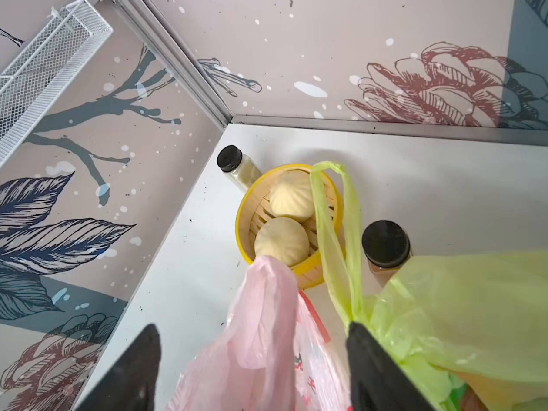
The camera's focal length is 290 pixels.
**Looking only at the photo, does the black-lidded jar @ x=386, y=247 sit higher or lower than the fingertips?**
In the photo, the black-lidded jar @ x=386, y=247 appears higher than the fingertips.

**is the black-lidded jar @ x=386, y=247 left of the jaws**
No

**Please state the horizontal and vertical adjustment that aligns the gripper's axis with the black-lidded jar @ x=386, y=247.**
Move 132 mm right and 104 mm down.

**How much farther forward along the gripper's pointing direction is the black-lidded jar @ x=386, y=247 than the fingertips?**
Estimated 166 mm.

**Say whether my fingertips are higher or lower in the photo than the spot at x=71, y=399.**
In the photo, the fingertips appear higher than the spot at x=71, y=399.

